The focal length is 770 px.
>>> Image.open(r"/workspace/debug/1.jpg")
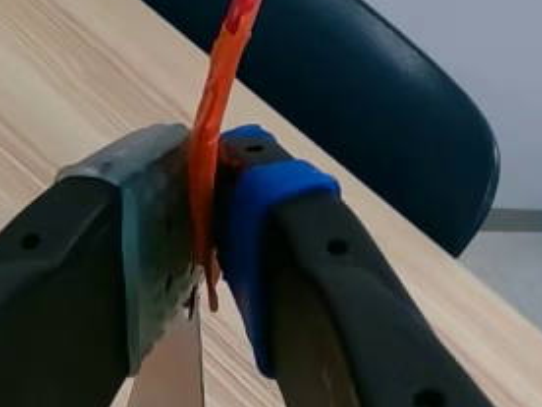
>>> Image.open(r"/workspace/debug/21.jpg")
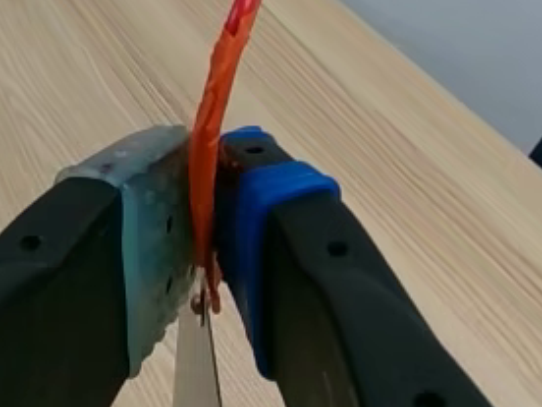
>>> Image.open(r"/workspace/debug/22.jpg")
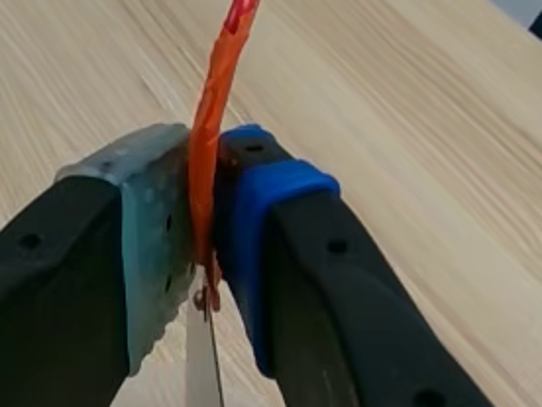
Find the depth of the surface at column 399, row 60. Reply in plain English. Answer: The distance from the camera to the surface at column 399, row 60 comes out to 48.4 cm.
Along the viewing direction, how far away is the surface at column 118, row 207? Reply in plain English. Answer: In this image, the depth of the surface at column 118, row 207 is roughly 9.9 cm.
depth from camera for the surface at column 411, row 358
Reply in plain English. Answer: Judging by eye, the surface at column 411, row 358 is 7.1 cm from the camera.
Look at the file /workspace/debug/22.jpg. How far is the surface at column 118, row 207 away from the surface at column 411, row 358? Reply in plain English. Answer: Going straight from the surface at column 118, row 207 to the surface at column 411, row 358 covers 4.5 cm.
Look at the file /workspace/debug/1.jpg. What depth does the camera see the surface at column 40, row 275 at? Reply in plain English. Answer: Looking through the camera, the surface at column 40, row 275 is about 8.3 cm away.
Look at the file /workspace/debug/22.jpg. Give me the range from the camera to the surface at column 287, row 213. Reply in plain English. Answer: The surface at column 287, row 213 appears at a camera distance of 9.8 cm.
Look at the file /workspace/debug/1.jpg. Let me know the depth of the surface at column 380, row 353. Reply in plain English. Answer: The photo places the surface at column 380, row 353 at a depth of 7.2 cm.
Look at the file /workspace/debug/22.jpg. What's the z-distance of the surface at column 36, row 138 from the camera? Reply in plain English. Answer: The distance from the camera to the surface at column 36, row 138 comes out to 41.2 cm.
